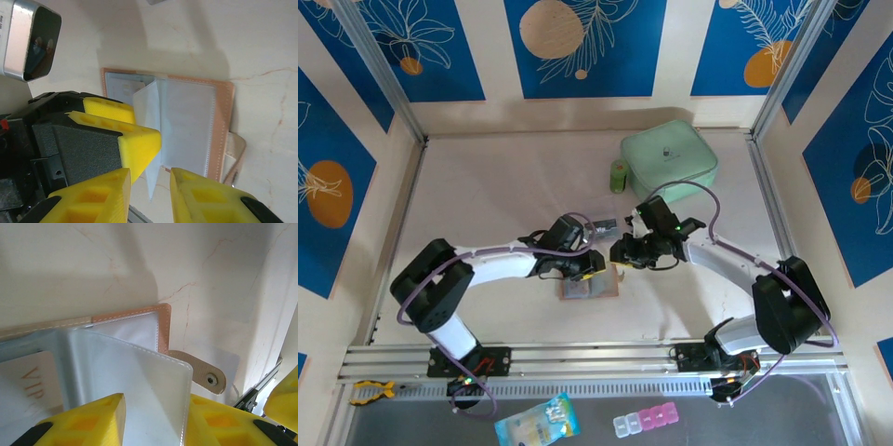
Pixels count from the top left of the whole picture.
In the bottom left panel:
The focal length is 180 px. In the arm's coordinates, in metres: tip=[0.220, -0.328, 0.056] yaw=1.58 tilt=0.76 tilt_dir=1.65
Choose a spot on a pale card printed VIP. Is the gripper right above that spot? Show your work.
Pale card printed VIP: pixel (32, 383)
Going straight down, the gripper lands at: (152, 402)
Error right in the image ≈ -0.043 m
Error up in the image ≈ 0.017 m
Image right, in the arm's axes = (cos(yaw), sin(yaw)) = (cos(1.58), sin(1.58)) = (-0.009, 1.000)
Image up, in the arm's axes = (-sin(yaw), cos(yaw)) = (-1.000, -0.009)
Move = error right × image right + error up × image up = -0.043 × (-0.009, 1.000) + 0.017 × (-1.000, -0.009) = (-0.017, -0.043) m
Goal = tip + move = (0.220, -0.328) + (-0.017, -0.043) = (0.203, -0.371) m
Distance to move = √((-0.017)² + (-0.043)²) = 0.046 m
Lined up (within 0.02 m)? 0.046 ≥ 0.02, so no
